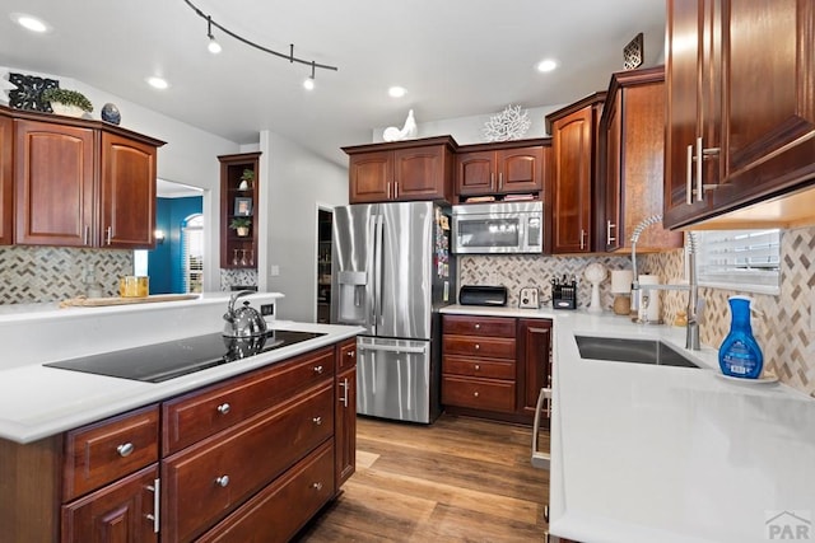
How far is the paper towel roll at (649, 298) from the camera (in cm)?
254.7
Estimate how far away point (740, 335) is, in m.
1.247
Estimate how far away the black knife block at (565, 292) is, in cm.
356.6
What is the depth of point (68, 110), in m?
2.793
